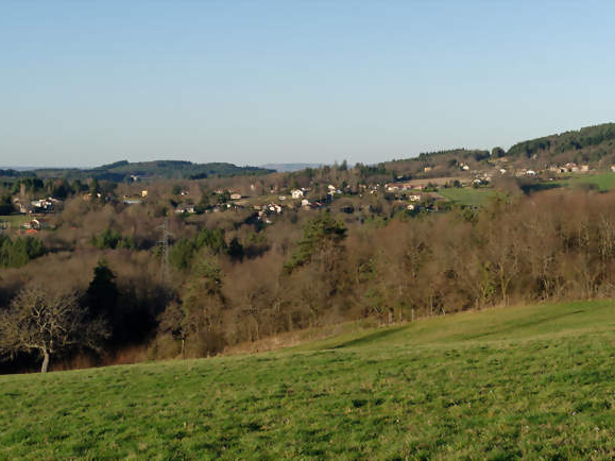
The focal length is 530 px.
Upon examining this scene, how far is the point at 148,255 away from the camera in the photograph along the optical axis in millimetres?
79856

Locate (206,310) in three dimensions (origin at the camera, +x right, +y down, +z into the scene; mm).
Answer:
(-9633, 7673, 50834)

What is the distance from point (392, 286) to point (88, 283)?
3284 cm

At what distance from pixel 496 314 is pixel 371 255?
21.0m

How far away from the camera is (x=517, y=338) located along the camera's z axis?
25105 millimetres

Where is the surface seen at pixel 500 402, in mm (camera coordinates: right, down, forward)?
(4268, 3789, 11551)

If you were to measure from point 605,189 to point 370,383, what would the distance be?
58482 mm

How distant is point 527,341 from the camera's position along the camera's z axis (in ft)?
68.2

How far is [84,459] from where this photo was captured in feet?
32.9

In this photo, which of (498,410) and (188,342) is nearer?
(498,410)

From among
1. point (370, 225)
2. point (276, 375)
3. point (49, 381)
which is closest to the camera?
point (276, 375)

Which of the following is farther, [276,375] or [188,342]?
[188,342]

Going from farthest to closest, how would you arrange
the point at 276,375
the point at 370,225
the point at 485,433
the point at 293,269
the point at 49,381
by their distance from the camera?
the point at 370,225 → the point at 293,269 → the point at 49,381 → the point at 276,375 → the point at 485,433

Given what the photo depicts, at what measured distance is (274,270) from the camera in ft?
192

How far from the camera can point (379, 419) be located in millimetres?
11085

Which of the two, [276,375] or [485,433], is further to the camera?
[276,375]

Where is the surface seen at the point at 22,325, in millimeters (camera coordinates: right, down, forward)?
(-21741, 7272, 41059)

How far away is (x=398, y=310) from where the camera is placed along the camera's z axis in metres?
50.9

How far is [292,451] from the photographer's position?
30.8 ft

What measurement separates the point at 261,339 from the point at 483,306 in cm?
2079

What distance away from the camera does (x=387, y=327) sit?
40.6 m

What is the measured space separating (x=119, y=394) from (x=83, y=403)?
1181 mm

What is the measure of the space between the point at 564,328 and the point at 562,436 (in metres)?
21.5
